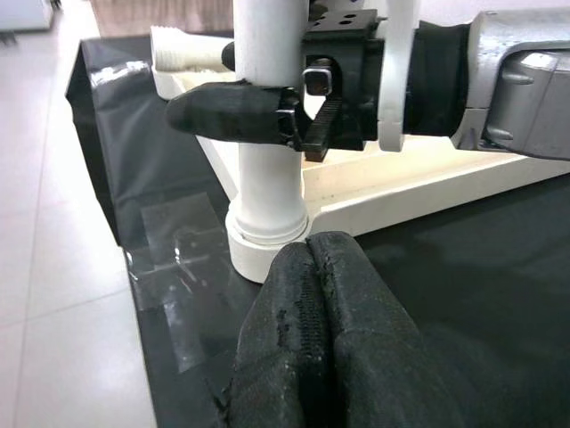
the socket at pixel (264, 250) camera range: 0.23 metres.
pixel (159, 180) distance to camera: 0.33 metres.
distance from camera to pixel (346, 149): 0.17 metres.
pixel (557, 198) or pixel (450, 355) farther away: Pixel (557, 198).
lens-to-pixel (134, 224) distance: 0.28 metres.
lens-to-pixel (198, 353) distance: 0.20 metres.
